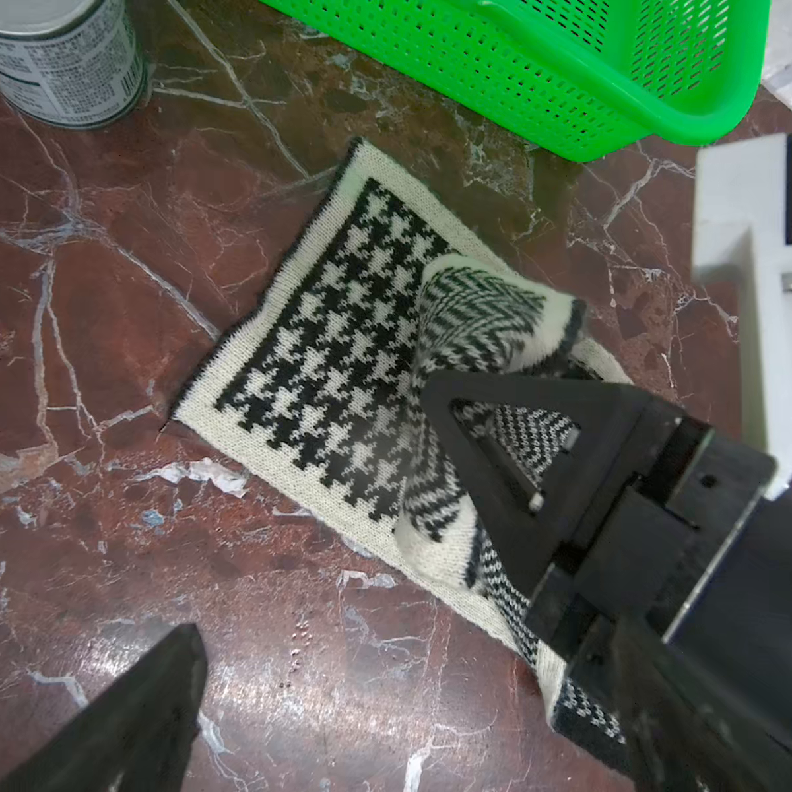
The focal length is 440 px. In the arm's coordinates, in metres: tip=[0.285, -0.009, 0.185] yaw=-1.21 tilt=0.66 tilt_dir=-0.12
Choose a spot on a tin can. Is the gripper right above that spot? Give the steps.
Tin can: at (51, 55)
Spot straight below the gripper: (307, 517)
Gap right in the image ≈ -0.118 m
Gap up in the image ≈ 0.195 m
Image right, in the arm's axes = (cos(yaw), sin(yaw)) = (cos(-1.21), sin(-1.21)) = (0.353, -0.936)
Image up, in the arm's axes = (-sin(yaw), cos(yaw)) = (0.936, 0.353)
Move = gap right × image right + gap up × image up = -0.118 × (0.353, -0.936) + 0.195 × (0.936, 0.353) = (0.141, 0.179) m
New position = tip + move = (0.285, -0.009) + (0.141, 0.179) = (0.426, 0.170) m
Distance to move = √(0.141² + 0.179²) = 0.228 m
Lined up (within 0.02 m)? 0.228 ≥ 0.02, so no
